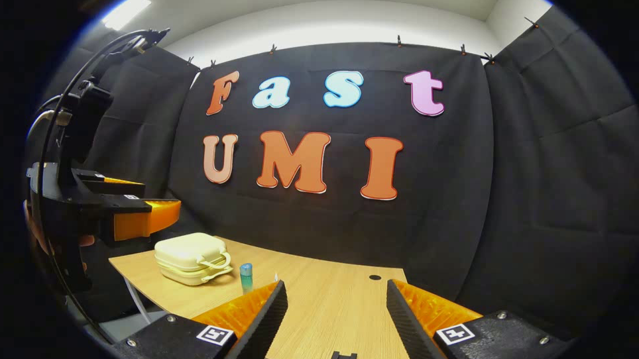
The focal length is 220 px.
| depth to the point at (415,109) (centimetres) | 79.9 |
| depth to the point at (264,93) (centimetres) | 106.1 |
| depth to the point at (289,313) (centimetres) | 49.9 |
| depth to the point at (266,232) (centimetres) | 104.6 |
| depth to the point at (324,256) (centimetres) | 97.5 |
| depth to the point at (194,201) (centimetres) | 115.6 |
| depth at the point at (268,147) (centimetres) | 100.8 |
